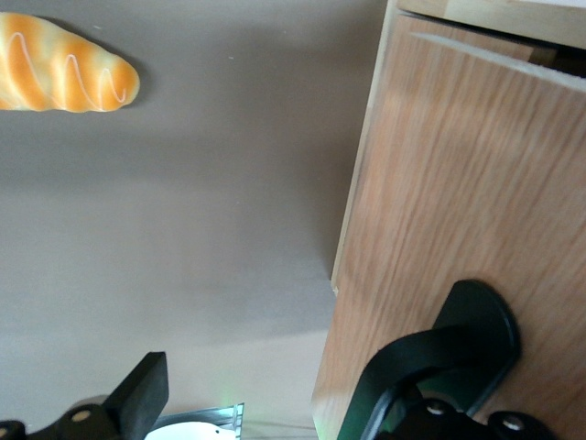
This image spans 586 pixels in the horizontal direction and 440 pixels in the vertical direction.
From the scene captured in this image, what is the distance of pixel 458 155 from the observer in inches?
6.08

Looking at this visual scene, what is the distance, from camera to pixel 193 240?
38.6cm

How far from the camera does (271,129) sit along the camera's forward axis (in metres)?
0.334

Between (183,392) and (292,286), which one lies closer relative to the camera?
(292,286)

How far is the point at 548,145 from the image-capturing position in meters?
0.117

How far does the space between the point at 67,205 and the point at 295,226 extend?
228 mm

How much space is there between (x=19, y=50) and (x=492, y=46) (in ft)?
0.940

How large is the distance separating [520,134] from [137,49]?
26.8 centimetres

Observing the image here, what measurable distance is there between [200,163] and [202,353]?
0.964 feet

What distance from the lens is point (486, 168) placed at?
13.9 cm

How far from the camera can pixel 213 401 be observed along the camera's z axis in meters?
0.581

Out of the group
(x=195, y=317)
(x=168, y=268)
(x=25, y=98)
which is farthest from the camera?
(x=195, y=317)

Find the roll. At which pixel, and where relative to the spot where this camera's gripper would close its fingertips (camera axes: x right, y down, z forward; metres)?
[59, 64], offset (-0.147, -0.161, 0.075)

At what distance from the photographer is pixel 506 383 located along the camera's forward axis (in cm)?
12.4

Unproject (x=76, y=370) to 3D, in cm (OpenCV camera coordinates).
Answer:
(-28.7, 19.0, 46.1)

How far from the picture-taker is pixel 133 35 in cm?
26.5

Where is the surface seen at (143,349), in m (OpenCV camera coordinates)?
(-0.202, 0.164, 0.467)

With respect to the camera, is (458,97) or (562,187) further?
(458,97)
